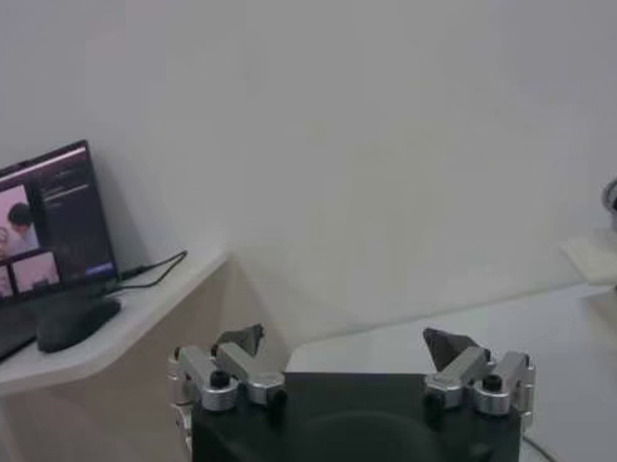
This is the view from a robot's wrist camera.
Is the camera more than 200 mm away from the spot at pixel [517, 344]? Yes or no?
Yes
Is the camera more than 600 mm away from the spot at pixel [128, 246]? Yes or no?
Yes
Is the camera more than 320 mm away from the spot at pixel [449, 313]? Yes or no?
Yes
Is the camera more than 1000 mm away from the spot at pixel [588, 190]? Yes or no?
No
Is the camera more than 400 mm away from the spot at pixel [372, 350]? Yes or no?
Yes
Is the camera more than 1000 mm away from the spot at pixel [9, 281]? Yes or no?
No
